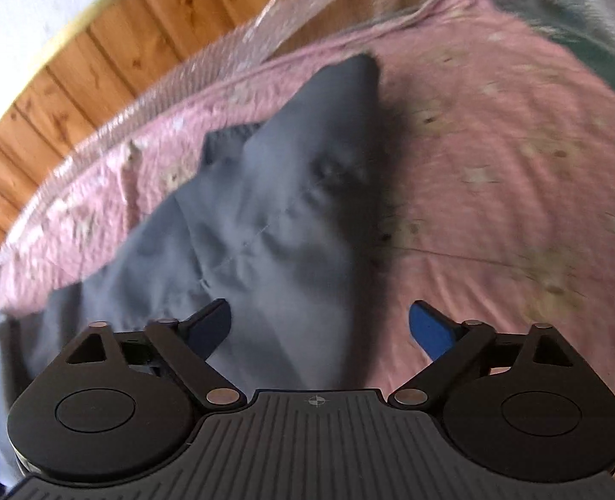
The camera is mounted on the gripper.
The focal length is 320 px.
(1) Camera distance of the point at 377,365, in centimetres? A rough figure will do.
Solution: 16
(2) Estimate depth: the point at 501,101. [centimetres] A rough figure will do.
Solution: 21
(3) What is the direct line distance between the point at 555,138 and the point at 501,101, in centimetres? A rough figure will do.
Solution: 6
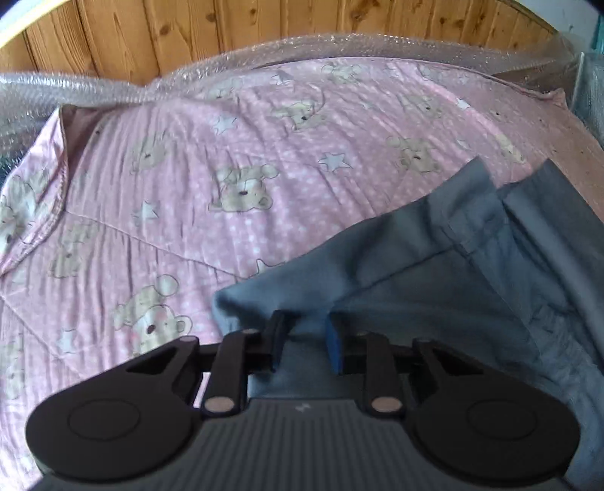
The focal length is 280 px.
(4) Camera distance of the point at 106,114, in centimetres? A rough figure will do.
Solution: 27
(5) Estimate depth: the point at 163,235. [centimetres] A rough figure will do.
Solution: 19
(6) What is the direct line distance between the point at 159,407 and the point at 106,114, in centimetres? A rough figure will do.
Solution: 39
